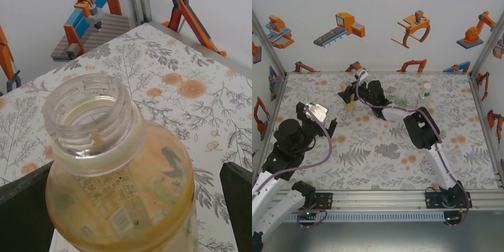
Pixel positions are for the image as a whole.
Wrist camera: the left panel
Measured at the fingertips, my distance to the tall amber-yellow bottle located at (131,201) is 2.3 inches.
